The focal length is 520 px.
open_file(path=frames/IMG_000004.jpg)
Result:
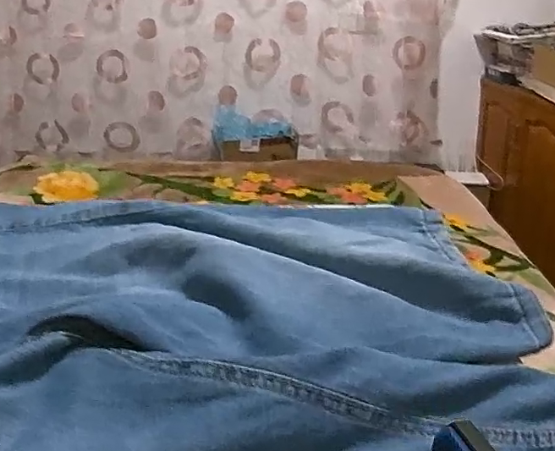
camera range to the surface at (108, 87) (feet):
6.8
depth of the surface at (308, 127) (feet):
7.0
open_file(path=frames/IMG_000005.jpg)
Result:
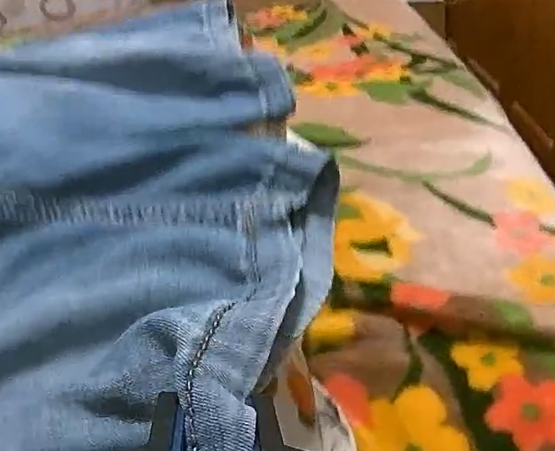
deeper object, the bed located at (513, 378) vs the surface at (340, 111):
surface at (340, 111)
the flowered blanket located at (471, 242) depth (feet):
1.8
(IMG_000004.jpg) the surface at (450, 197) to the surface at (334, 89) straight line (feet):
3.0
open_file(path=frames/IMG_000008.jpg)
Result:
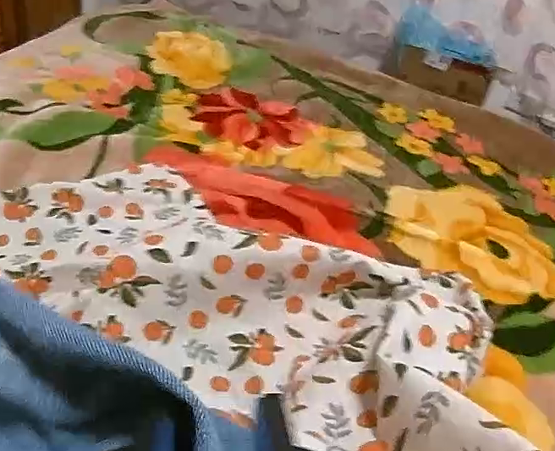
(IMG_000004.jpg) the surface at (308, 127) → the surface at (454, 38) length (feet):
2.5
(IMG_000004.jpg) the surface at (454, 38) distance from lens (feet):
6.6
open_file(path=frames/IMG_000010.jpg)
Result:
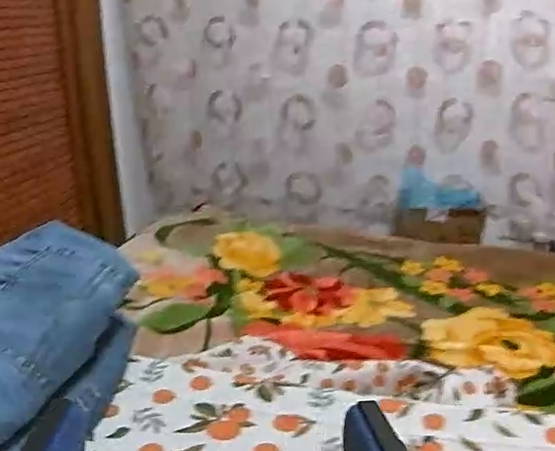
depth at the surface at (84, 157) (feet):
4.0
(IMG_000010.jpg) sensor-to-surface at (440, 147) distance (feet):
6.6
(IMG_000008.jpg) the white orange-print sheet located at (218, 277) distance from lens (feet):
1.7
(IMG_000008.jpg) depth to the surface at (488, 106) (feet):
5.3
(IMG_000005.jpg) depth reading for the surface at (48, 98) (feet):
0.9
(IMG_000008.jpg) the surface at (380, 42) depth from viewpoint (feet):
5.5
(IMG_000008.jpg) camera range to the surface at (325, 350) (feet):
1.6
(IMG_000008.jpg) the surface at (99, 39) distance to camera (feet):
3.3
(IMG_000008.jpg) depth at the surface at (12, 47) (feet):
3.4
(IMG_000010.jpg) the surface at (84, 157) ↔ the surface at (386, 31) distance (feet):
4.2
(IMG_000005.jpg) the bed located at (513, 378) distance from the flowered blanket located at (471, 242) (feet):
0.6
